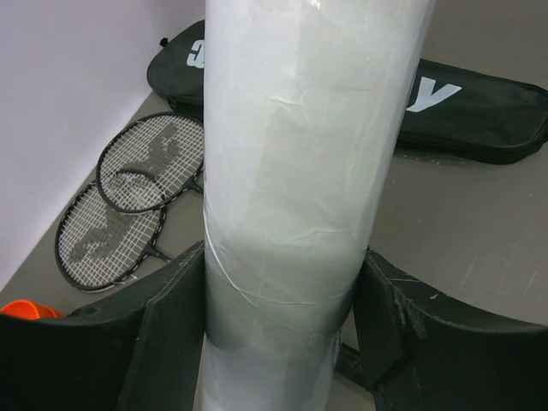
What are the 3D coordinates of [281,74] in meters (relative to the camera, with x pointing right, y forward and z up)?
(0.001, 0.072, 0.028)

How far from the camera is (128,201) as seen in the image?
0.520m

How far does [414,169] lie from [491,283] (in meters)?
0.138

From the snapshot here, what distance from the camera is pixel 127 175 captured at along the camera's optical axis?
0.555m

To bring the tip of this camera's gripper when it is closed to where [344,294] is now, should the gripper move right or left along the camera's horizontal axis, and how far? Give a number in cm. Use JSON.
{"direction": "right", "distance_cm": 2.1}

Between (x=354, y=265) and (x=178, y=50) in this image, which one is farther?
(x=178, y=50)

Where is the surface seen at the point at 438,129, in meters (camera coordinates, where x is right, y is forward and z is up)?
(0.173, 0.358, 0.082)

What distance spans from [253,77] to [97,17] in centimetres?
69.5

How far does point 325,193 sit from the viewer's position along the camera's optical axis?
8.4cm

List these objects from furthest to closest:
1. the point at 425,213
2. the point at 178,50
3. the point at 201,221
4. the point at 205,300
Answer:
the point at 178,50, the point at 201,221, the point at 425,213, the point at 205,300

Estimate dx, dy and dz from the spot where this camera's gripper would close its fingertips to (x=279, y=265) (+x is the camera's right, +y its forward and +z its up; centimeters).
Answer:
(-0.1, -5.6, 0.3)

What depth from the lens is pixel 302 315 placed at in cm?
10.3

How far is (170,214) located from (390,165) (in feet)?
1.011

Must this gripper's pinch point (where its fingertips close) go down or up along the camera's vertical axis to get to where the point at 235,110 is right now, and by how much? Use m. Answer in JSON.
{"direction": "up", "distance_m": 0.042}

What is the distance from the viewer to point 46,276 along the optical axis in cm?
53.3

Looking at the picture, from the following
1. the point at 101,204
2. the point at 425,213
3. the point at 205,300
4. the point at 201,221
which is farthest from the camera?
the point at 101,204

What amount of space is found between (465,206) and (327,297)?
0.283m

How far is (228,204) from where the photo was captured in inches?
3.61

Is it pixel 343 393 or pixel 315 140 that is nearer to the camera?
pixel 315 140

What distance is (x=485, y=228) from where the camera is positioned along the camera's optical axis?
31.1cm

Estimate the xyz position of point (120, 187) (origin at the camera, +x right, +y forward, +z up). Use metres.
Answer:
(-0.259, 0.545, 0.031)

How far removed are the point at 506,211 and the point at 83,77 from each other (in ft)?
2.262

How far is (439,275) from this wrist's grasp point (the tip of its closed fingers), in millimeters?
222

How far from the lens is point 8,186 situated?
561 mm

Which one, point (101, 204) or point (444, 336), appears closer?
point (444, 336)

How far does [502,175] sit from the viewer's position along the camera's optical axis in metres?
0.327

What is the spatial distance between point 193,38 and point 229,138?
0.705 m
